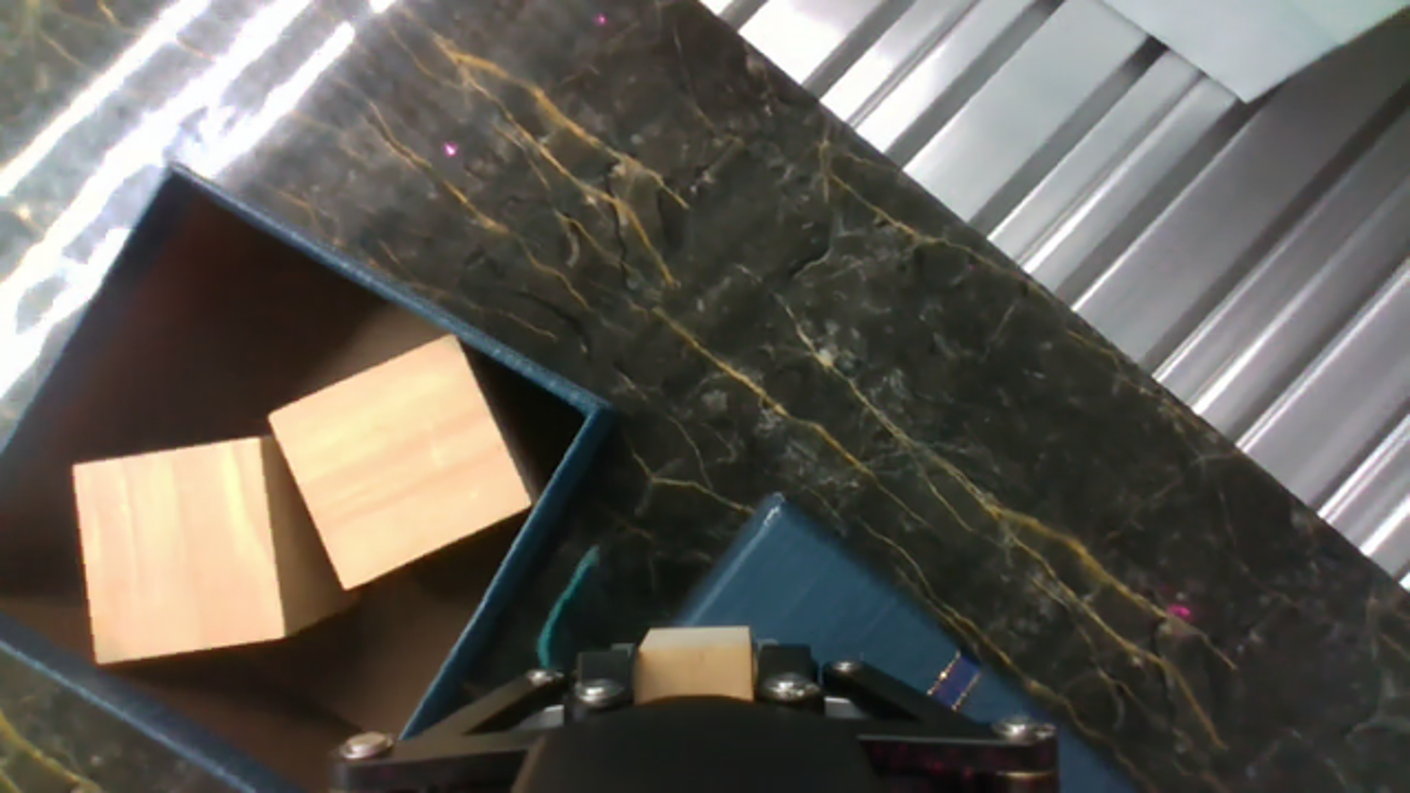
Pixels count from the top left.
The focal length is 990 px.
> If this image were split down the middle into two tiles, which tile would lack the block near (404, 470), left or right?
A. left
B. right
B
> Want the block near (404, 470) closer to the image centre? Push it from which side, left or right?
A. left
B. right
A
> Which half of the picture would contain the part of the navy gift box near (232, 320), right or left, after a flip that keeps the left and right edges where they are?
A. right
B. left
B
